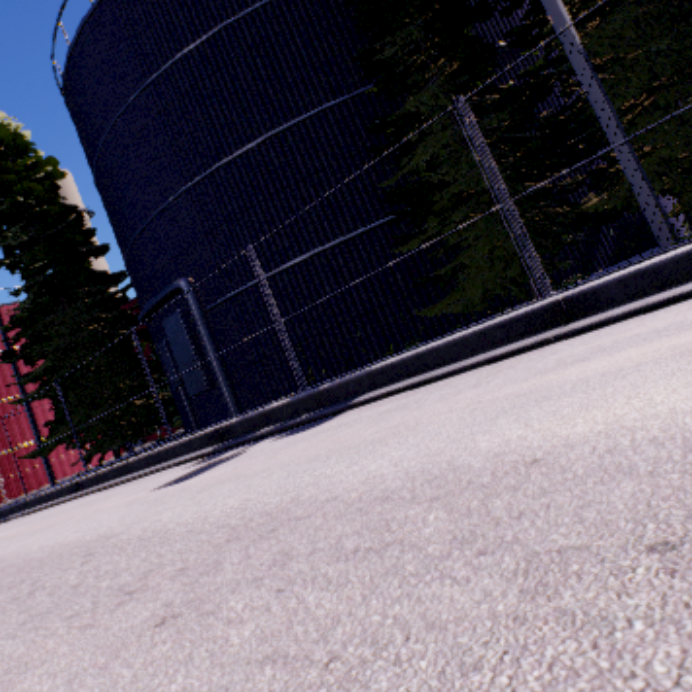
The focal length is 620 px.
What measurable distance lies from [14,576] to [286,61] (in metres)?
13.4

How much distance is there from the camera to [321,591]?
1.48 metres

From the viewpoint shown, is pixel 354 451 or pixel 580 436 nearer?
pixel 580 436

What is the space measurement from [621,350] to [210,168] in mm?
14002

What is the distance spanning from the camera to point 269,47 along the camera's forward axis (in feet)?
47.5

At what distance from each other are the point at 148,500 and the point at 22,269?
19369 mm

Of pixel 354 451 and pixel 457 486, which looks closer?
pixel 457 486

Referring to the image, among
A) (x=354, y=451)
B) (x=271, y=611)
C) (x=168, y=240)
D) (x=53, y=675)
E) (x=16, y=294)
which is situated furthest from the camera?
(x=16, y=294)

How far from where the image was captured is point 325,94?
1429cm

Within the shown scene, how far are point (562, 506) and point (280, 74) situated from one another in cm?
1496

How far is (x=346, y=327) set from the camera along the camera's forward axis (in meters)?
14.6

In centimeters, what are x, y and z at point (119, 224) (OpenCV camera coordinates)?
(-713, -390, 1903)

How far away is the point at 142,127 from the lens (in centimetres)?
1638

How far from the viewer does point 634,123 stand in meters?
12.1

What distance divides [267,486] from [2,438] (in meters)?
41.3

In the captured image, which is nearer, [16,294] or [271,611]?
[271,611]

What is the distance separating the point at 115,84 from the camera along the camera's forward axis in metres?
16.7

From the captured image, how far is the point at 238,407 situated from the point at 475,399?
43.0ft

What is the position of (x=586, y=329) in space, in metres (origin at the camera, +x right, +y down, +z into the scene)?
(1.65, -0.14, 4.36)

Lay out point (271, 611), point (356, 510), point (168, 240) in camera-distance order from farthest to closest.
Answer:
point (168, 240)
point (356, 510)
point (271, 611)

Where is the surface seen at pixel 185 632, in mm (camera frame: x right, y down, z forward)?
(-392, 682, 1589)

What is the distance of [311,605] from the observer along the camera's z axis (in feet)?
4.66

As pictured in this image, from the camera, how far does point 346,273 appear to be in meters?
14.5
